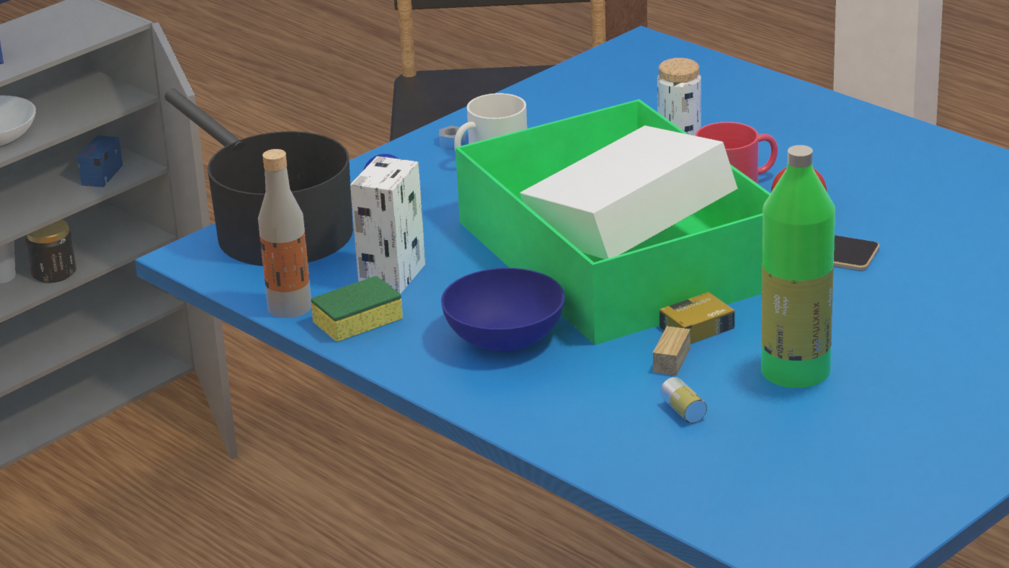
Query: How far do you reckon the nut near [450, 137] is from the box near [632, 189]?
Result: Approximately 0.55 meters
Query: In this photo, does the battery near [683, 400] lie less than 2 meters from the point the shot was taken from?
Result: No
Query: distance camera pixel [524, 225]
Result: Approximately 3.19 meters
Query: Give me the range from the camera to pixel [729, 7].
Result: Approximately 6.10 meters
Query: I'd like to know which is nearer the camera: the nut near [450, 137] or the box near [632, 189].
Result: The box
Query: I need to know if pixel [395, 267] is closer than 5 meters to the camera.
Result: Yes
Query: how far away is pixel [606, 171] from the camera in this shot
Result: Approximately 3.20 meters
